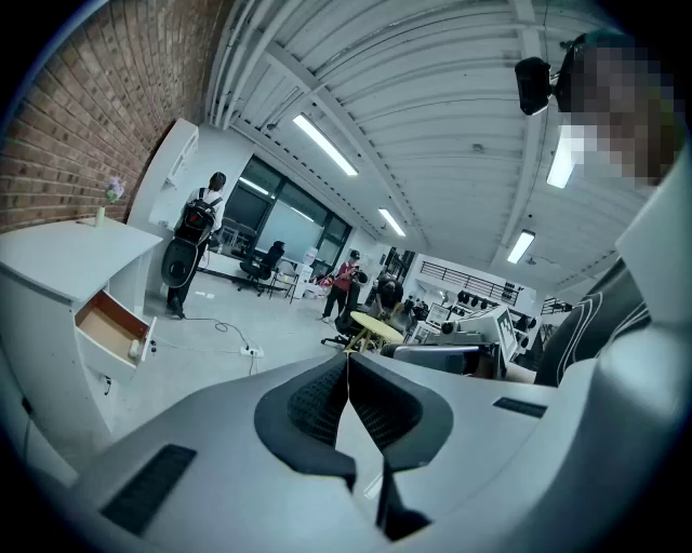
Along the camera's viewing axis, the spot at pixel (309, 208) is 444 cm out.
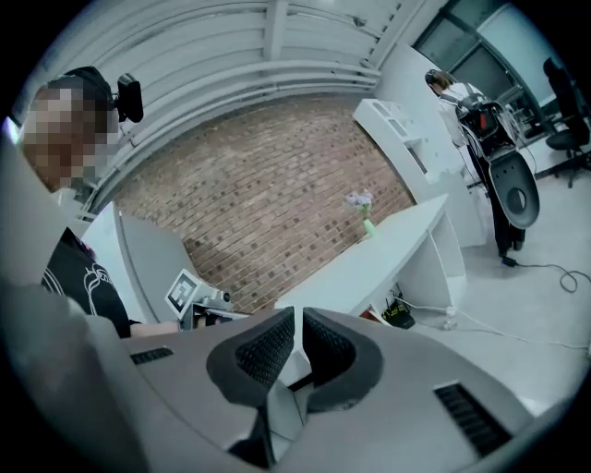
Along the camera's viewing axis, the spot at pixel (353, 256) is 90 cm out.
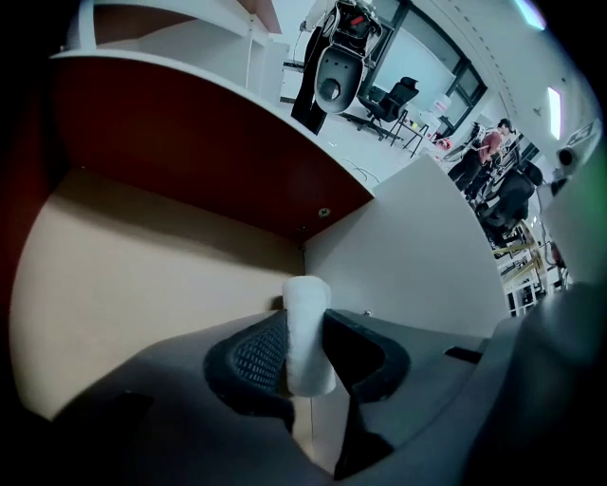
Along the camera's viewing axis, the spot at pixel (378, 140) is 193 cm out.
